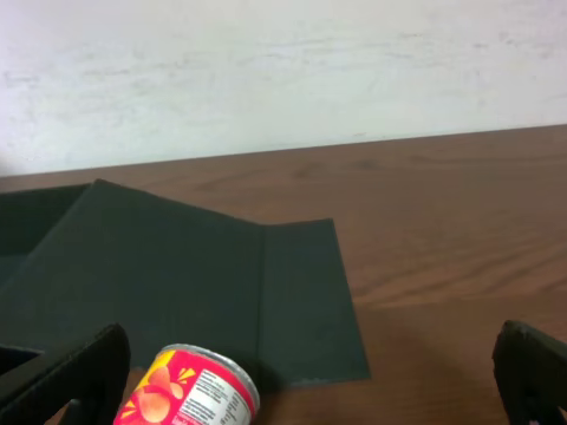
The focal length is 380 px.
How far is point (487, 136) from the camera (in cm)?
59.2
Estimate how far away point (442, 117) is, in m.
0.60
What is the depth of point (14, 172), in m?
0.63
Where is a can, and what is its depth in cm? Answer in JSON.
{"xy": [195, 390], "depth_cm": 19.1}
